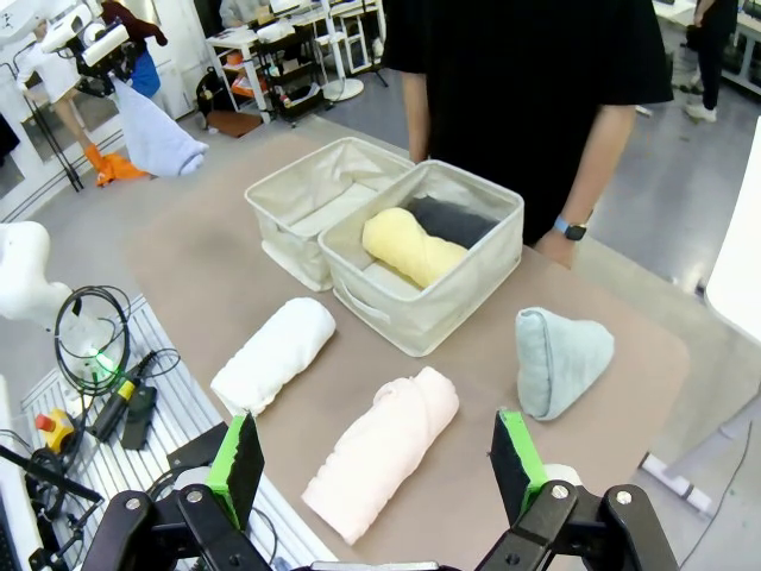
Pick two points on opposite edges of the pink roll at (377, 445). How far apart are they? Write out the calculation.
Actual size ~ 9.8 cm
Edge pixels: (352, 425), (413, 473)
Size in pixels = sqrt((413 - 352)**2 + (473 - 425)**2) = 78 px
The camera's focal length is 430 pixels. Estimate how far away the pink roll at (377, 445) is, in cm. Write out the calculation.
Distance from the camera = focal length * actual size / size in pixels = 430 * 9.8 / 78 = 54.0 cm
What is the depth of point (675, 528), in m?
1.10
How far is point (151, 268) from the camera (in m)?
0.91
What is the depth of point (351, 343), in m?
0.70
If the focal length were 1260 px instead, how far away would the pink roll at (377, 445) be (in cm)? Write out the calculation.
Distance from the camera = focal length * actual size / size in pixels = 1260 * 9.8 / 78 = 158.3 cm
